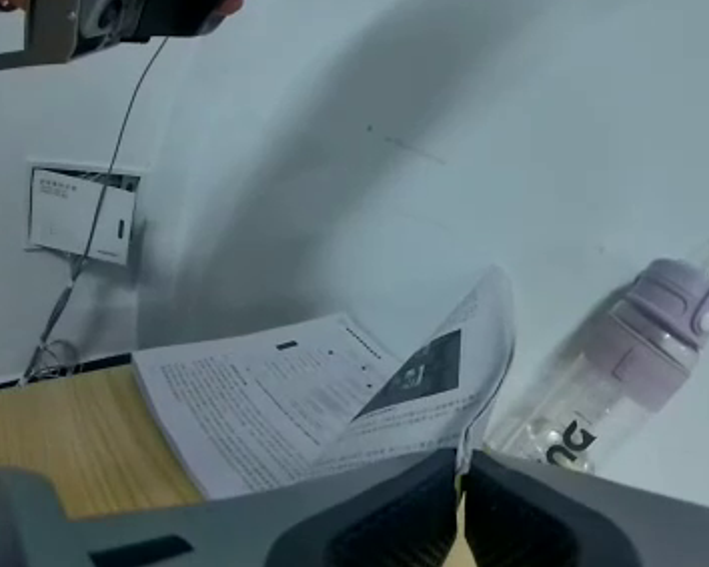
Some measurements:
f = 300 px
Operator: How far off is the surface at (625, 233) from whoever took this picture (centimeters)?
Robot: The camera is 20.9 cm from the surface at (625, 233).
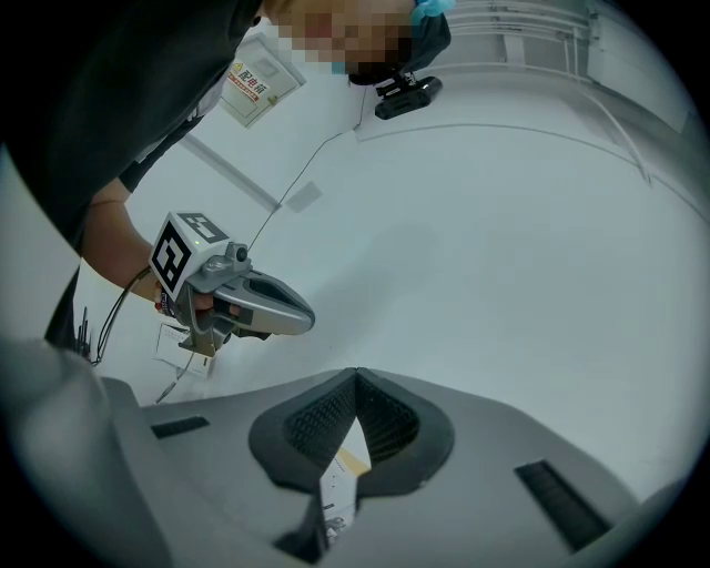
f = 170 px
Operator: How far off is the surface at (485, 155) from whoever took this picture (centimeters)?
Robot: The camera is 46.0 cm from the surface at (485, 155).
